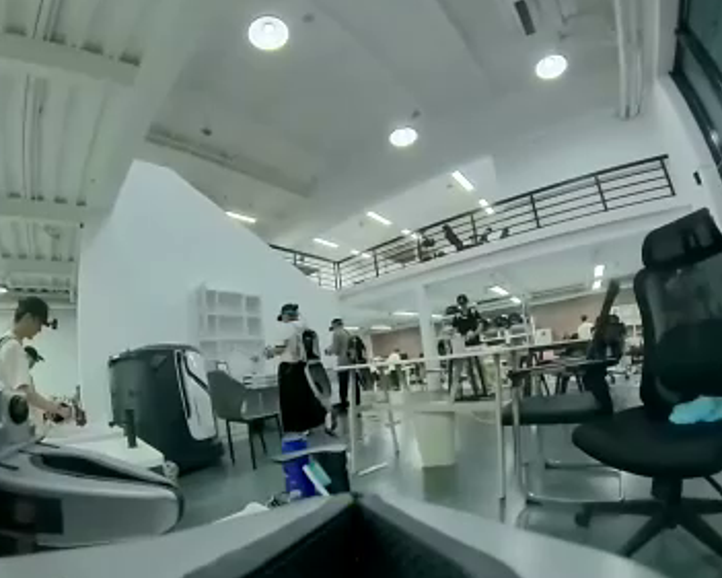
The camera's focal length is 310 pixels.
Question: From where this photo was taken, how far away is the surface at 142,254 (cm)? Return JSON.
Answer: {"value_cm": 284.9}

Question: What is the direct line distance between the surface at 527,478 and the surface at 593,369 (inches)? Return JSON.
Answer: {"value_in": 32.2}

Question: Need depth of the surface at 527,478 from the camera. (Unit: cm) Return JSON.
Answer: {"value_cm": 135.7}

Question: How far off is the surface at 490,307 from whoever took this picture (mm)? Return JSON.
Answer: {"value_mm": 6552}

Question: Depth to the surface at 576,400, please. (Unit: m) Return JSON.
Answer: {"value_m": 1.215}

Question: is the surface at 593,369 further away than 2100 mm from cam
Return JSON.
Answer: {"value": false}

